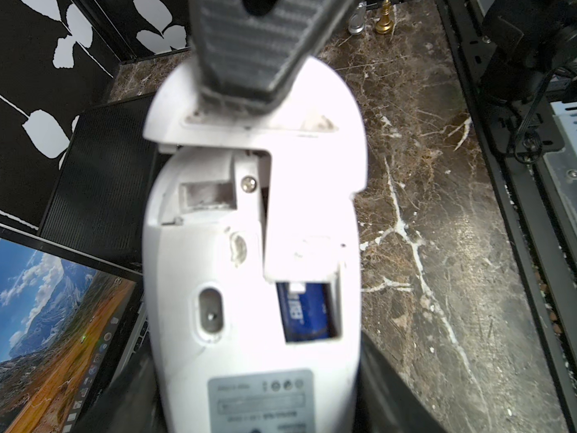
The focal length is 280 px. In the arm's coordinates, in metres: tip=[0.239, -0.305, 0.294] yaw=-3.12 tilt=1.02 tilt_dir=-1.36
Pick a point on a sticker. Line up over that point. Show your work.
Sticker: pixel (263, 405)
Going straight down, the gripper lands at: (258, 342)
Gap right in the picture ≈ 0.008 m
Gap up in the picture ≈ -0.014 m
Picture right, in the arm's axes = (cos(yaw), sin(yaw)) = (cos(-3.12), sin(-3.12)) = (-1.000, -0.022)
Picture up, in the arm's axes = (-sin(yaw), cos(yaw)) = (0.022, -1.000)
Move = gap right × picture right + gap up × picture up = 0.008 × (-1.000, -0.022) + (-0.014) × (0.022, -1.000) = (-0.008, 0.014) m
Goal = tip + move = (0.239, -0.305) + (-0.008, 0.014) = (0.231, -0.291) m
Length of the move = √((-0.008)² + 0.014²) = 0.016 m
Lined up already (within 0.02 m)? 0.016 < 0.02, so yes
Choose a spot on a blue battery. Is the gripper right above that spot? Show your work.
Blue battery: pixel (305, 318)
Going straight down, the gripper lands at: (258, 342)
Gap right in the picture ≈ 0.020 m
Gap up in the picture ≈ 0.004 m
Picture right, in the arm's axes = (cos(yaw), sin(yaw)) = (cos(-3.12), sin(-3.12)) = (-1.000, -0.022)
Picture up, in the arm's axes = (-sin(yaw), cos(yaw)) = (0.022, -1.000)
Move = gap right × picture right + gap up × picture up = 0.020 × (-1.000, -0.022) + 0.004 × (0.022, -1.000) = (-0.020, -0.004) m
Goal = tip + move = (0.239, -0.305) + (-0.020, -0.004) = (0.219, -0.309) m
Length of the move = √((-0.020)² + (-0.004)²) = 0.02040 m
Lined up (within 0.02 m)? 0.02040 ≥ 0.02, so no
